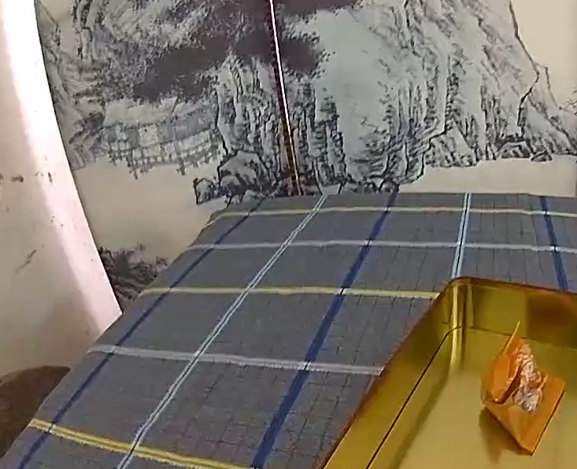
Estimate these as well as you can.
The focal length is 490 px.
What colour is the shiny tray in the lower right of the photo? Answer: The shiny tray is gold.
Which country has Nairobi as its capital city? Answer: Nairobi is the capital of Kenya.
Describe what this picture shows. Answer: A small orange wrapped item sits in a shiny metallic tray on a surface covered with a checked cloth, with an ink-style landscape of rocky cliffs behind it.
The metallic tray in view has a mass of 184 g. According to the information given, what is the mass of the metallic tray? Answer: The mass of the metallic tray is 184 g.
So how far away from us is the orange packet located at (x=522, y=394) in this picture? No need to be exact. Answer: 10 inches
